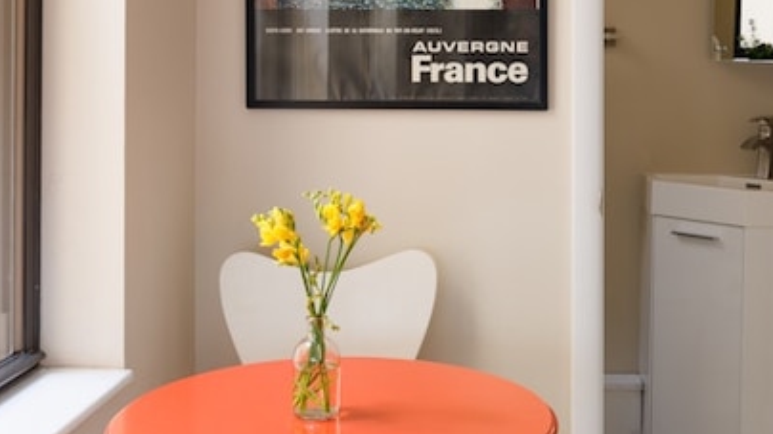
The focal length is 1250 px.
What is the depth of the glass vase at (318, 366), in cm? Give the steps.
Opposite edges: (314, 324), (314, 421)
Physical span ~ 15.1 cm
Span in pixels = 421 - 324 = 97 px
Depth = focal length * physical span / span in pixels = 1250 * 15.1 / 97 = 194.6 cm
